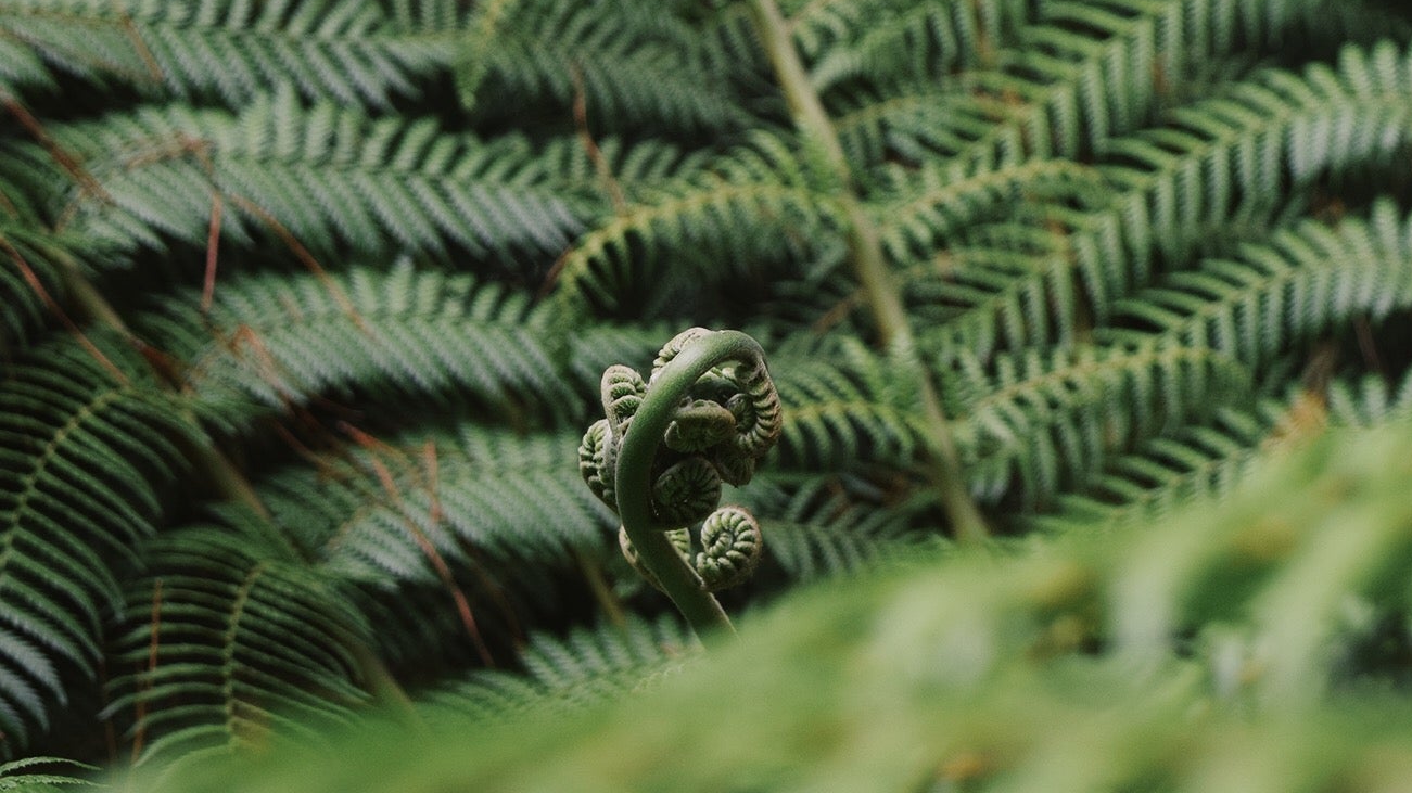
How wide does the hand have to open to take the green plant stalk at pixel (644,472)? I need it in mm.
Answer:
13 millimeters.
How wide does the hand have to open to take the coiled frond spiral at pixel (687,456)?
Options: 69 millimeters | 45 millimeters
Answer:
69 millimeters
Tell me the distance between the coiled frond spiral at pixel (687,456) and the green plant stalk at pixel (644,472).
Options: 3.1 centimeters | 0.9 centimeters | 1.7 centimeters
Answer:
3.1 centimeters
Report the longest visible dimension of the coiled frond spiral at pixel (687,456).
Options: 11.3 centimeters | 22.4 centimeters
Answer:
11.3 centimeters
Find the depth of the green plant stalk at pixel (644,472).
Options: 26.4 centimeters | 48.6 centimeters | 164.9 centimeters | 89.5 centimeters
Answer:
89.5 centimeters
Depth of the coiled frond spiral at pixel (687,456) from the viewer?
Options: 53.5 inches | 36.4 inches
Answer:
36.4 inches
